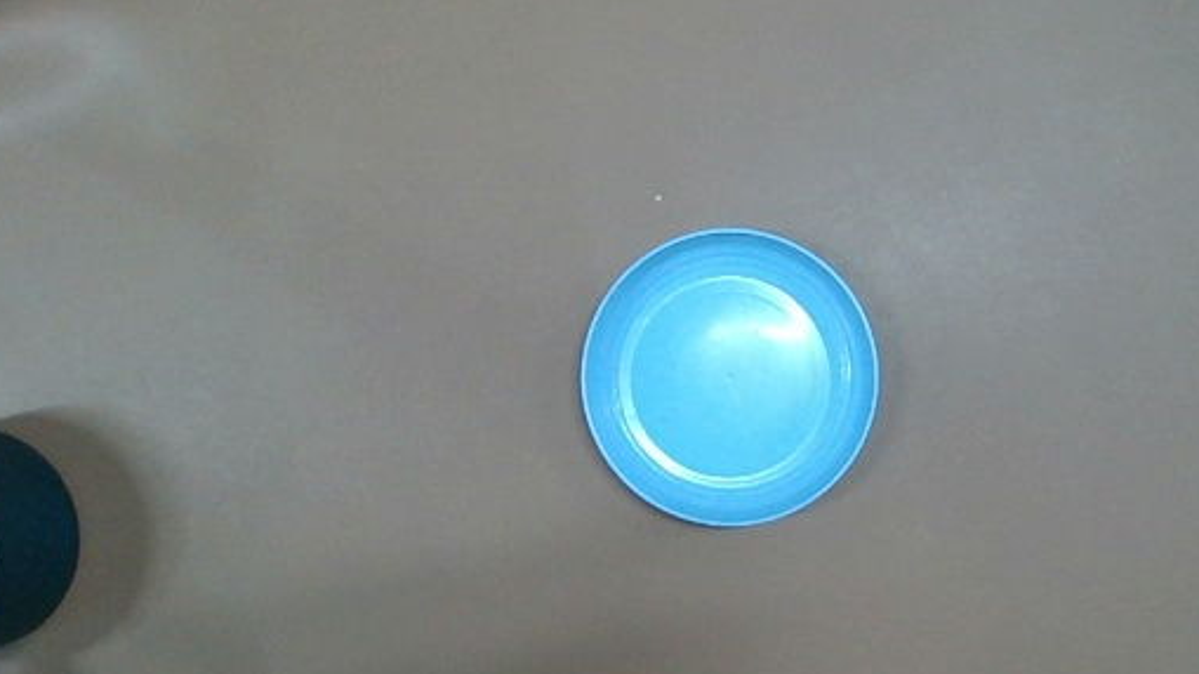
Q: Ignore everything else; how wide is the light-blue plate?
A: 19.6 centimetres
Q: At what distance from the camera does the light-blue plate appear?
A: 62.1 centimetres
